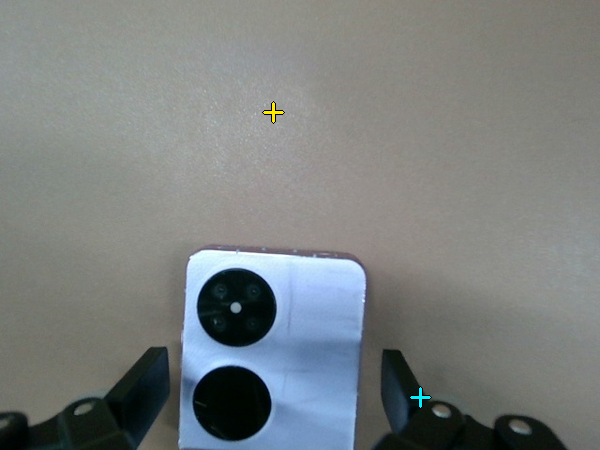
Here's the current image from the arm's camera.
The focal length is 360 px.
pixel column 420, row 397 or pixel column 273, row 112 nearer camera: pixel column 420, row 397
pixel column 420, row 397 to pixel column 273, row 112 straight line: 12.6 centimeters
